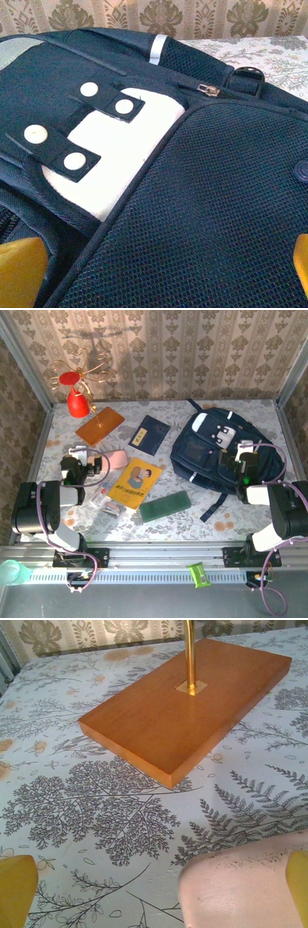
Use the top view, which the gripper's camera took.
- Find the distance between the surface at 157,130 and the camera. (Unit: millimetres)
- about 180 millimetres
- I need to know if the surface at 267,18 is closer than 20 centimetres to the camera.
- no
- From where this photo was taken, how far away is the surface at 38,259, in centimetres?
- about 9.1 centimetres
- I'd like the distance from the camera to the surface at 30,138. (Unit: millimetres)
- about 171 millimetres
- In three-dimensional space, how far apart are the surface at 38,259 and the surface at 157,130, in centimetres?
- about 11.3 centimetres
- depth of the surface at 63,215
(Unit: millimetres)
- about 141 millimetres
